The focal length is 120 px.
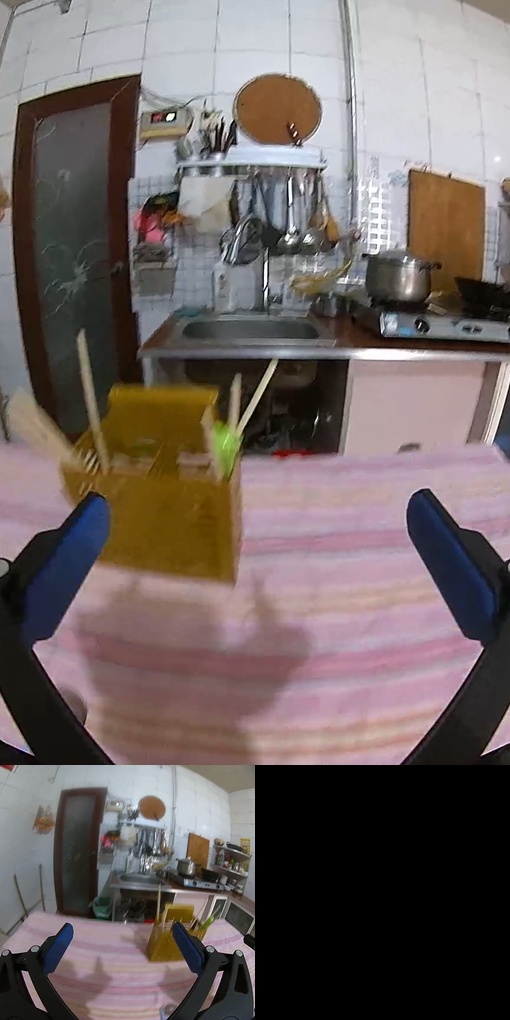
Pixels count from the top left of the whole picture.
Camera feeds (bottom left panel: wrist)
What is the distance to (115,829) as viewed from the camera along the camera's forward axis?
1346 millimetres

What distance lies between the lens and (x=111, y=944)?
373mm

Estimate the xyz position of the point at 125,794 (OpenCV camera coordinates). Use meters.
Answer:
(-0.015, -1.250, 1.177)

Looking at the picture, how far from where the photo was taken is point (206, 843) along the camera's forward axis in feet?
4.877

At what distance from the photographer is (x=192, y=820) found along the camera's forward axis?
1.369m

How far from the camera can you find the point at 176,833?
1416mm

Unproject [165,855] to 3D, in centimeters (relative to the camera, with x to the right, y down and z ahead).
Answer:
(50.4, -48.2, 149.6)

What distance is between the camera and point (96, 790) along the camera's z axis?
1.121m

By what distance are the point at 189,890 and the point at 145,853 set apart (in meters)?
0.647

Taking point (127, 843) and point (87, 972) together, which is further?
point (127, 843)

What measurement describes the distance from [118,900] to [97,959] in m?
0.961

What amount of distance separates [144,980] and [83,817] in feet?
5.491

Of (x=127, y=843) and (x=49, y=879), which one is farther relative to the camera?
(x=49, y=879)

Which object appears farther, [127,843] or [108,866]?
[108,866]

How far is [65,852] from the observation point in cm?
140.0

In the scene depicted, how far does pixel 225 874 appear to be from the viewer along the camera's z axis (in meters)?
1.634

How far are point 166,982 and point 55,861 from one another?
1.722 meters
